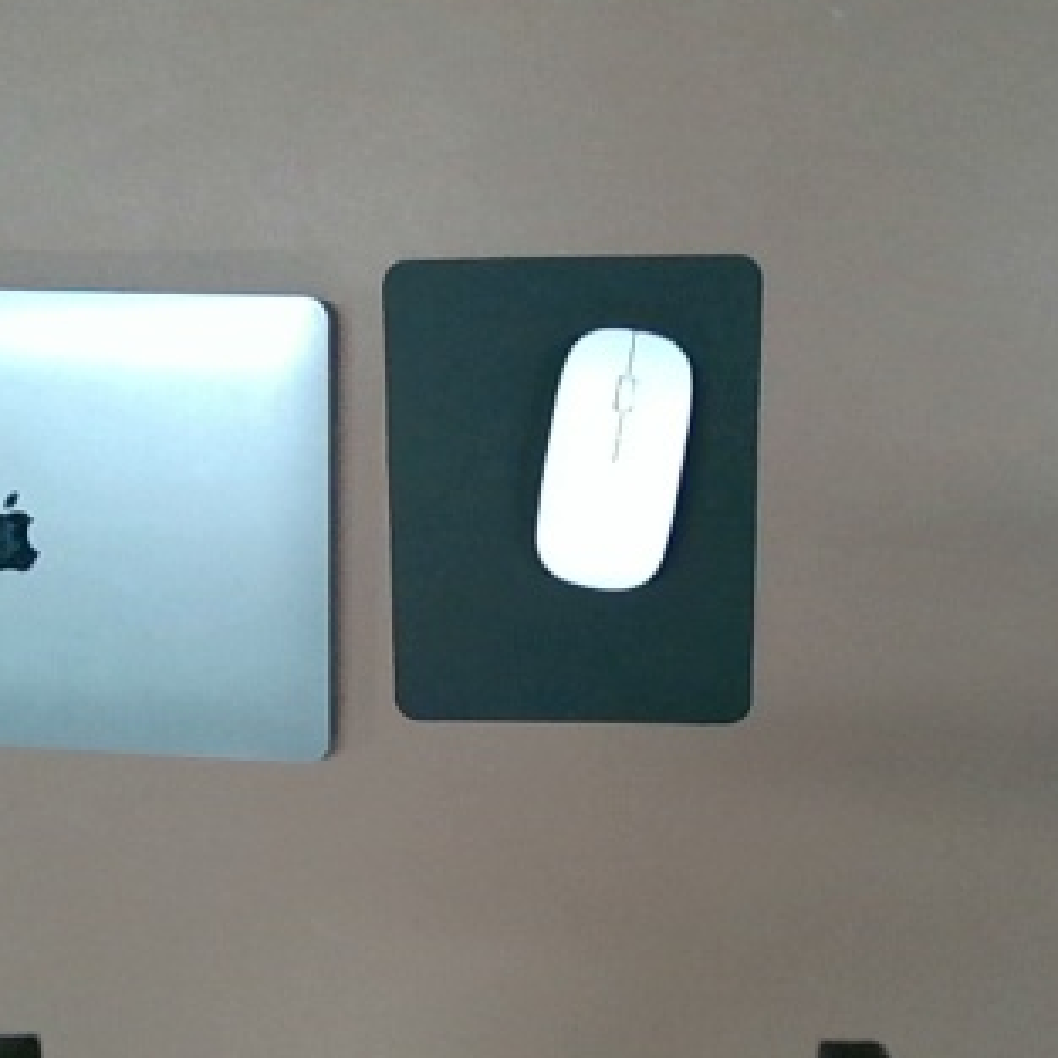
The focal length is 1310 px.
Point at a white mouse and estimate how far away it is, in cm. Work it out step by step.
Pixel: (623, 397)
Endpoints: (593, 585), (635, 332)
Apparent size = sqrt((635 - 593)**2 + (585 - 332)**2) = 256 px
Actual size ~ 10.8 cm
Depth = focal length * actual size / apparent size = 1310 * 10.8 / 256 = 55.3 cm
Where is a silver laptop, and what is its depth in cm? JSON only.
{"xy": [1, 515], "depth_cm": 59.8}
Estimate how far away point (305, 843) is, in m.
0.630
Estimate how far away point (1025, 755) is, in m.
0.596
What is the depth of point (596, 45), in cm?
54.4
